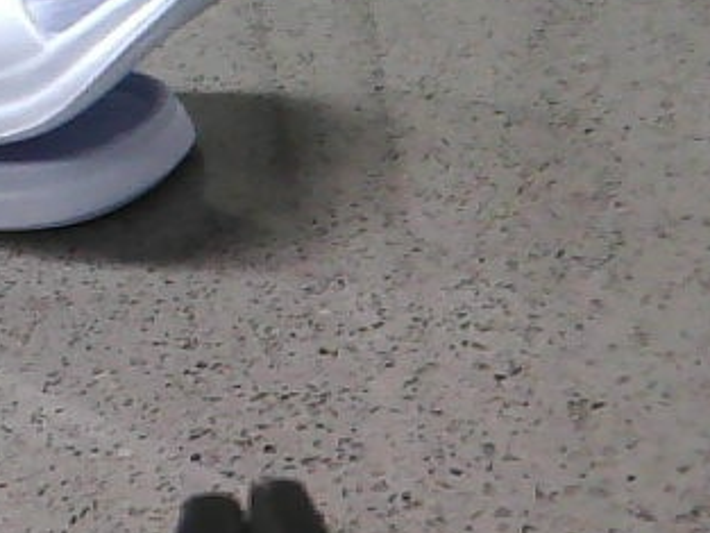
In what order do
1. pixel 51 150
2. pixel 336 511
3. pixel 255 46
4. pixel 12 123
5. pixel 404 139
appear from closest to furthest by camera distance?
pixel 336 511 → pixel 12 123 → pixel 51 150 → pixel 404 139 → pixel 255 46

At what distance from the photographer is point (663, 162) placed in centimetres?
31.9

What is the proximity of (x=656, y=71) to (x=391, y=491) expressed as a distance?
18.6 cm

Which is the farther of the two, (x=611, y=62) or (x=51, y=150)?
(x=611, y=62)

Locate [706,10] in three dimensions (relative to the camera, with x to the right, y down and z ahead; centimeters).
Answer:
(11.7, -8.6, 38.8)

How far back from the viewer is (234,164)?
1.193 feet

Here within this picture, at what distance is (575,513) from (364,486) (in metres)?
0.043

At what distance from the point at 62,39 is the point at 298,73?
0.150 meters

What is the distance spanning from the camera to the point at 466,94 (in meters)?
0.372

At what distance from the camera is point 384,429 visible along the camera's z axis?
251 mm

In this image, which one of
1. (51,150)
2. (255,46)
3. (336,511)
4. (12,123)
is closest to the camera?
(336,511)

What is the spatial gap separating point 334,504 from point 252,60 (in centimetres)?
23.4

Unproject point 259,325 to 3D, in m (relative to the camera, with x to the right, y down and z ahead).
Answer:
(-0.025, 0.016, 0.291)

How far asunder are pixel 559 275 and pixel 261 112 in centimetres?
14.6

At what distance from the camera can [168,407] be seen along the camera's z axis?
0.886 feet

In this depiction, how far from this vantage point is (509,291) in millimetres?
283

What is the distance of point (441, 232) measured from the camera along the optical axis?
310 mm

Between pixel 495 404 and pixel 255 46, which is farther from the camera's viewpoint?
pixel 255 46

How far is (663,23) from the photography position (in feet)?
1.263

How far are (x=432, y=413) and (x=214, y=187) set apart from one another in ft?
0.435

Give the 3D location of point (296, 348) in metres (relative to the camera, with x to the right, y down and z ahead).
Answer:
(-0.015, 0.021, 0.280)

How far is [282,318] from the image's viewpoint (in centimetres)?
29.1

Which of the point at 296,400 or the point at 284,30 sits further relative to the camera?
the point at 284,30
